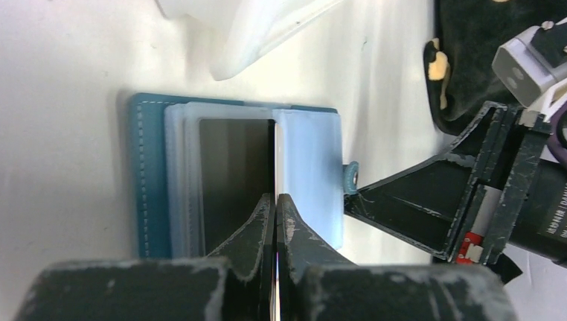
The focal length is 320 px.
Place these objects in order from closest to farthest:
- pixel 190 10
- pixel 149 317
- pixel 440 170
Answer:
pixel 149 317 < pixel 190 10 < pixel 440 170

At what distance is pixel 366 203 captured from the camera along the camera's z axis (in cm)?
22.9

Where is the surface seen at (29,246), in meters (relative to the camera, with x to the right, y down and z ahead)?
(-0.074, 0.025, 0.092)

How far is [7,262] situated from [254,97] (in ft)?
0.392

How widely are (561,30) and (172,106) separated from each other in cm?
22.5

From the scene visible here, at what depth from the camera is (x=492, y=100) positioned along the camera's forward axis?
17.94 inches

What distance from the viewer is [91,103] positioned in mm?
105

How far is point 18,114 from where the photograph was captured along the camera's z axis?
8.9 centimetres

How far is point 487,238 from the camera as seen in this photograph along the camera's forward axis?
6.92 inches

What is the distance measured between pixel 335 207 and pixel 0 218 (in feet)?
0.580

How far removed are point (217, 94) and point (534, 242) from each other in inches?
7.55

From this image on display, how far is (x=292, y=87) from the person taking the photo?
19.8 cm

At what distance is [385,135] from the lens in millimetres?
332

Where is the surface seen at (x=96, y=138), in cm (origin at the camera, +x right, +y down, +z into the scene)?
(-6.3, -0.7, 10.6)

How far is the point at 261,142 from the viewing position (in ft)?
0.518

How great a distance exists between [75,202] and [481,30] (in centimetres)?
49.0

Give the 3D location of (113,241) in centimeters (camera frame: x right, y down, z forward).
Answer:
(-6.0, 2.8, 11.2)

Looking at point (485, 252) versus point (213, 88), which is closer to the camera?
point (213, 88)

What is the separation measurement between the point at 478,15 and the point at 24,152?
1.653ft

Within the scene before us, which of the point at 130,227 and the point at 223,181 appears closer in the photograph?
the point at 130,227

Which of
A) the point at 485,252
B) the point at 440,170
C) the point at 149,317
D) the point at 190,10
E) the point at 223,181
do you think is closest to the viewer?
the point at 149,317

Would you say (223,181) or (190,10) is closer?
(190,10)

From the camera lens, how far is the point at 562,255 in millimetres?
177
